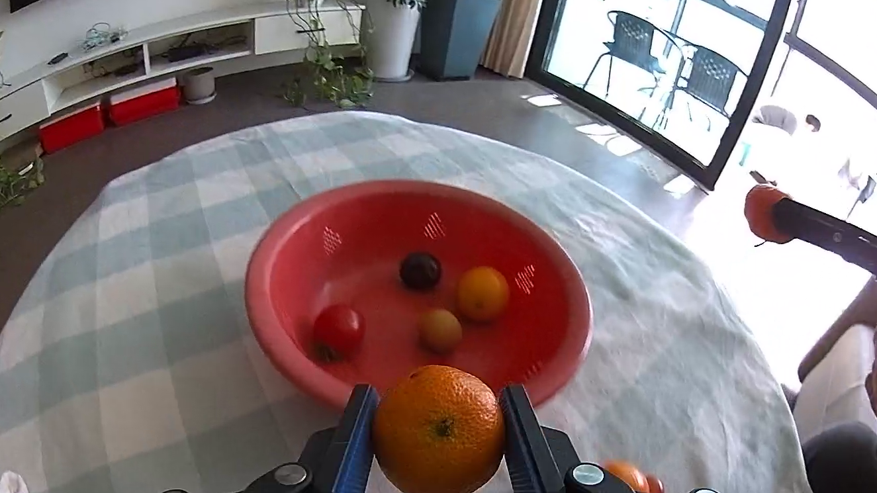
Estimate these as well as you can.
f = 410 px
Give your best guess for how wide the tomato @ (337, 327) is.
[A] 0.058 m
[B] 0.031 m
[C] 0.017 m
B
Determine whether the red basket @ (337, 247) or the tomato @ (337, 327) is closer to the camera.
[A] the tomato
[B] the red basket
A
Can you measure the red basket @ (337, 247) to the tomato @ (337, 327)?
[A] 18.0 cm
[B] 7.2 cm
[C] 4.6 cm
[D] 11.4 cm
B
